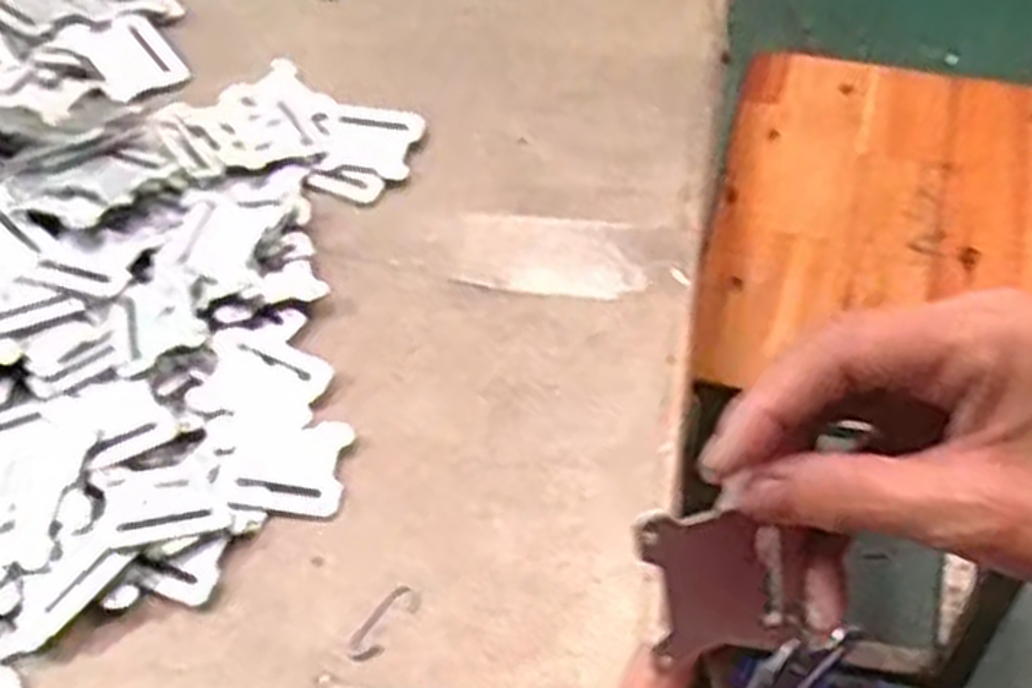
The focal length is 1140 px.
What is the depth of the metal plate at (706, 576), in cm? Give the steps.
Endpoints: (635, 524), (799, 634)
True size ≈ 5.0 cm
Size in pixels = √((799 - 635)² + (634 - 524)²) = 197 px
Depth = focal length · true size / size in pixels = 1140 · 5.0 / 197 = 28.9 cm
